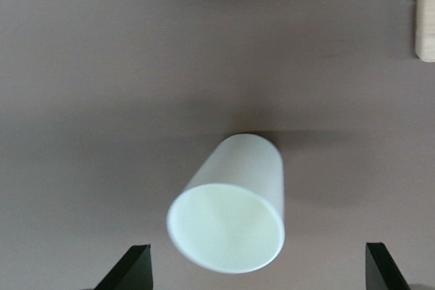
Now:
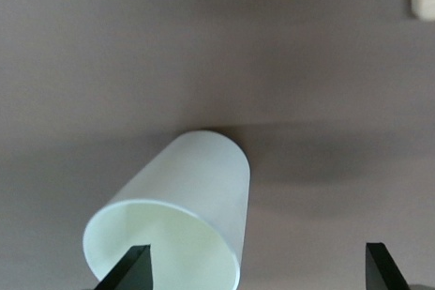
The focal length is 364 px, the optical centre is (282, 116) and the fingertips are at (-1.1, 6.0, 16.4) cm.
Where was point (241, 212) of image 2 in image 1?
[280, 198]
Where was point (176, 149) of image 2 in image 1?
[231, 149]
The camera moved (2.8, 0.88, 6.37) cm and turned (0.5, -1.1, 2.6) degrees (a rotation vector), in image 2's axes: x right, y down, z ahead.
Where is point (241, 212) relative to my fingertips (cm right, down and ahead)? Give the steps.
Match in image 1: (280, 198)
Lens distortion: small
Without the rotation = (280, 198) rotated by (-0.5, 1.1, -2.6) degrees = (291, 201)
Disparity in x = 291 - 241 = 50 px
Pixels from centre = 291 - 282 = 9 px
Depth = (focal length × move right - pixels from centre × move ahead) / disparity = (364 × 2.8 - 9 × 6.37) / 50 = (1019.2 - 57.33) / 50 = 961.87 / 50 = 19.2 cm
Right of the camera = (x - centre x) × depth / focal length = (241 - 282) × 19.2 / 364 = -2.2 cm
Down from the camera = (y - centre y) × depth / focal length = (212 - 116) × 19.2 / 364 = 5.1 cm
Offset = (right, down, depth) - fingertips = (-2.2, 5.1, 19.2) - (-1.1, 6.0, 16.4) = (-1.1, -0.9, 2.8) cm
Between the fingers? no
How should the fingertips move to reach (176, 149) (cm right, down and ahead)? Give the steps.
Match in image 1: (231, 149)
Lens distortion: small
Without the rotation = (231, 149) rotated by (-0.5, 1.1, -2.6) degrees = (240, 154)
Disparity in x = 240 - 176 = 64 px
Pixels from centre = 240 - 282 = -42 px
Depth = (focal length × move right - pixels from centre × move ahead) / disparity = (364 × 2.8 - (-42) × 6.37) / 64 = (1019.2 - (-267.54)) / 64 = 1286.74 / 64 = 20.1 cm
Right of the camera = (x - centre x) × depth / focal length = (176 - 282) × 20.1 / 364 = -5.9 cm
Down from the camera = (y - centre y) × depth / focal length = (149 - 116) × 20.1 / 364 = 1.8 cm
Offset = (right, down, depth) - fingertips = (-5.9, 1.8, 20.1) - (-1.1, 6.0, 16.4) = (-4.8, -4.2, 3.7) cm
Between the fingers? no
